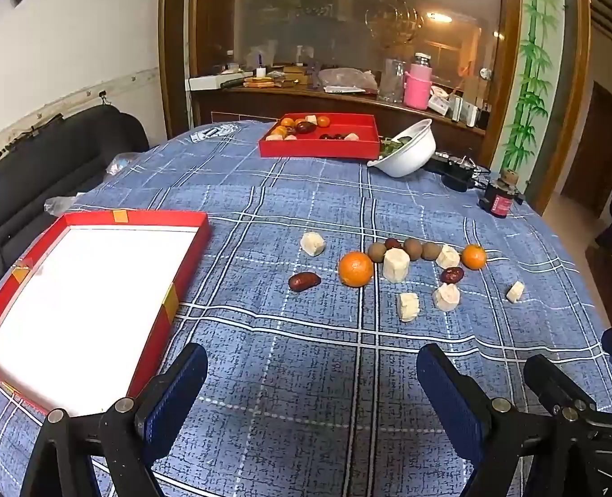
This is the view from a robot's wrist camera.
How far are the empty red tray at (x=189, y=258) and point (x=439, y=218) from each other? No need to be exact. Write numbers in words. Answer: Thirteen inches
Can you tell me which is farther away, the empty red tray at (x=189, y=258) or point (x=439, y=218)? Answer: Point (x=439, y=218)
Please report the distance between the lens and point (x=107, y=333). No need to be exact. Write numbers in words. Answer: Eight inches
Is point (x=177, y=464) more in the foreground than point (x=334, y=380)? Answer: Yep
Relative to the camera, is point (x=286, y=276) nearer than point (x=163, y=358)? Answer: Nope
